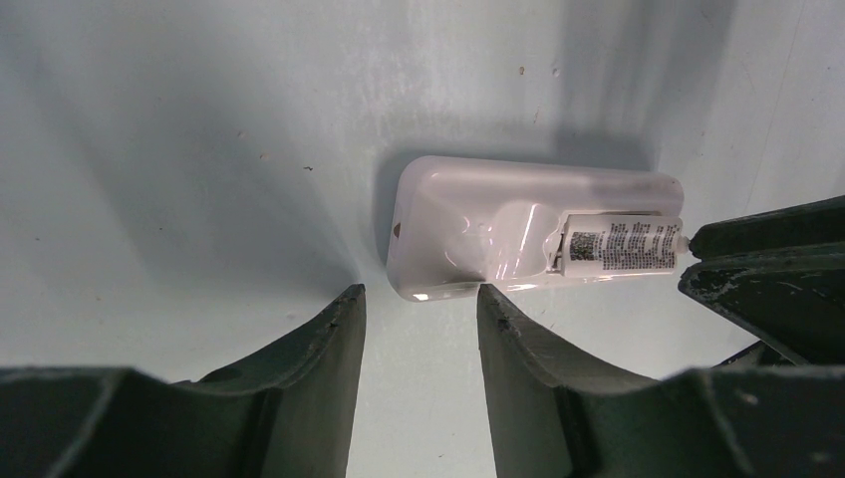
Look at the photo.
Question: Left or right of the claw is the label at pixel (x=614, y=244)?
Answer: right

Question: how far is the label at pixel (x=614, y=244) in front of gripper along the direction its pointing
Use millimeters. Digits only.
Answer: 21

